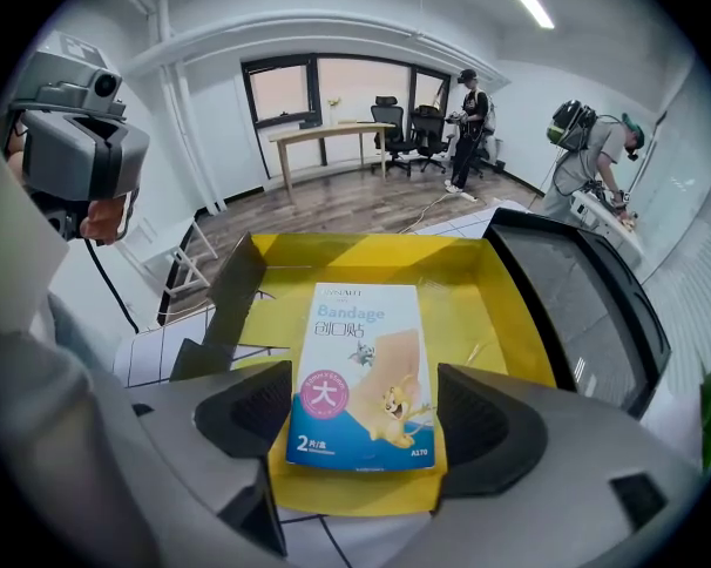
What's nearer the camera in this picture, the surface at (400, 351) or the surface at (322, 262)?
the surface at (400, 351)

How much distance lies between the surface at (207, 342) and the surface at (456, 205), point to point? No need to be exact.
237 cm

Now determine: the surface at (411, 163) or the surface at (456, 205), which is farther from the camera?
the surface at (411, 163)

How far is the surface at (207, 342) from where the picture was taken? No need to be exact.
11 cm

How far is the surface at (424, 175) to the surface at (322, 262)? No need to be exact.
306 cm

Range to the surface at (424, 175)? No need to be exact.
246 cm

